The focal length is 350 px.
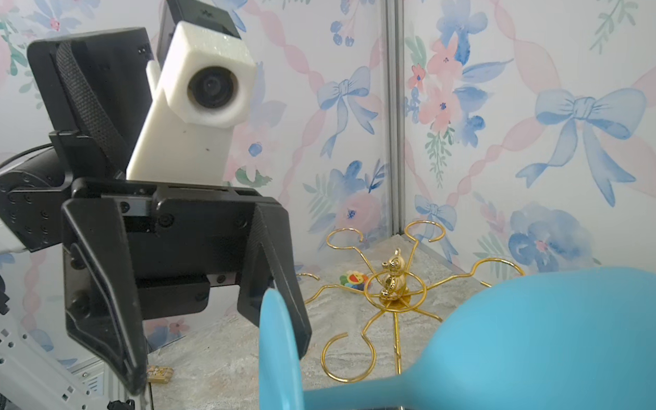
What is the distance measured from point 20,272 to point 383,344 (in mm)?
703

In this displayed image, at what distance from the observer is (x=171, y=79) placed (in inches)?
5.72

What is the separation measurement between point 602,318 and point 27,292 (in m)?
0.85

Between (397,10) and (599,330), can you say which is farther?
(397,10)

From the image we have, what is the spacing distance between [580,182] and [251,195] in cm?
57.8

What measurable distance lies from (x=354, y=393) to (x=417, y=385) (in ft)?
0.08

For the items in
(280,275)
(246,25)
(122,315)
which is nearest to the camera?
(122,315)

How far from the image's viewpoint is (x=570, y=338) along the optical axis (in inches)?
4.79

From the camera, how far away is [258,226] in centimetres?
18.9

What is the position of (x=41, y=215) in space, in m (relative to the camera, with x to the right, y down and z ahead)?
(-0.201, 0.007, 0.231)

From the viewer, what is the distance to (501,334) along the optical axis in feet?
0.41

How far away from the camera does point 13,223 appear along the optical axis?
23.9cm

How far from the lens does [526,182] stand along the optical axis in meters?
0.67

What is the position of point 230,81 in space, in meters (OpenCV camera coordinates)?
(-0.044, -0.050, 0.157)

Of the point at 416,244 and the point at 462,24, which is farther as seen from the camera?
the point at 416,244

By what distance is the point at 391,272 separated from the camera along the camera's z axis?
1.237 feet

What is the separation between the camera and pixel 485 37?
2.179 feet
